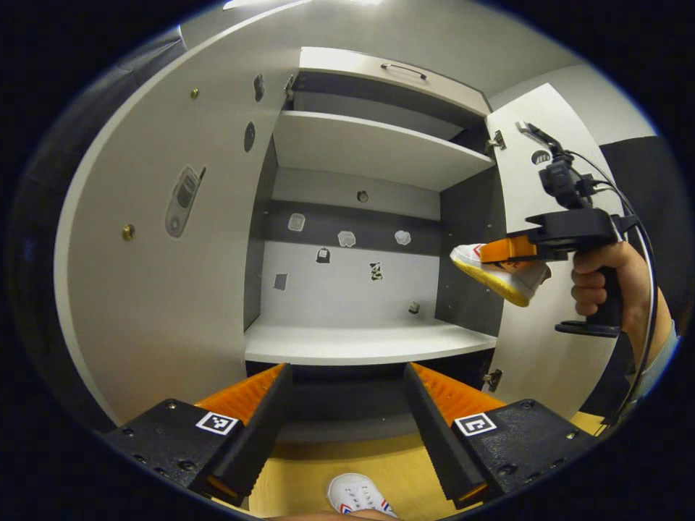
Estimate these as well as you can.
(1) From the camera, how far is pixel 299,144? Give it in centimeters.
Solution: Roughly 42.6 cm.
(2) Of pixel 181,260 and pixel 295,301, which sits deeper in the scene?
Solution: Pixel 295,301.
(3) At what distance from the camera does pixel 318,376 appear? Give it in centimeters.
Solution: Roughly 51.0 cm.
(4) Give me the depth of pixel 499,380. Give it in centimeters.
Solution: Roughly 30.6 cm.
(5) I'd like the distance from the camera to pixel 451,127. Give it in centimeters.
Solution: Roughly 48.9 cm.
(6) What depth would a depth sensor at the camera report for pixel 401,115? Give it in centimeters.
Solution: Roughly 47.8 cm.
